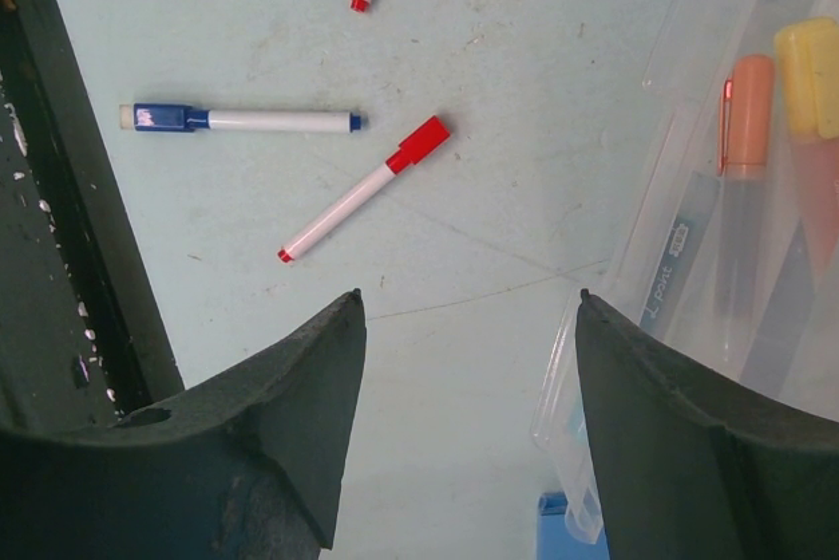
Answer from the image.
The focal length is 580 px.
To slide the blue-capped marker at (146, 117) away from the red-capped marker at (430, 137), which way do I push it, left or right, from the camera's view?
Left
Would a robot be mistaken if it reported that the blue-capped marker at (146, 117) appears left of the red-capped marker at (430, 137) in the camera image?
No
